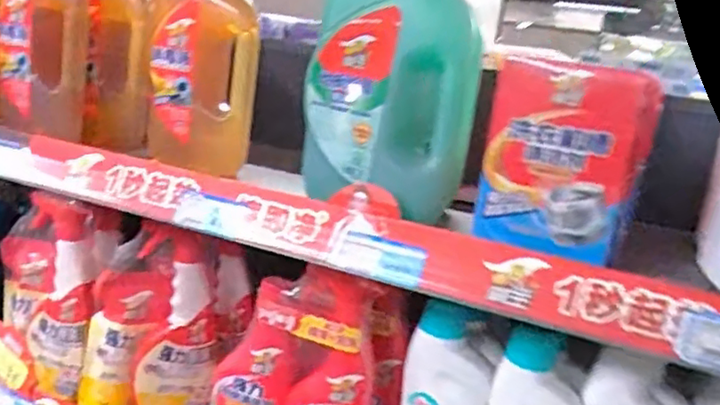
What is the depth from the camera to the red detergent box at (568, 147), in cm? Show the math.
Edges: (586, 63), (552, 255)
Actual size across the line of sight: about 17.4 cm
Size in the image = sqrt((586 - 552)^2 + (255 - 63)^2) = 195 px
Focal length: about 640 px
Distance from the camera = focal length * actual size / size in the image = 640 * 17.4 / 195 = 57.1 cm
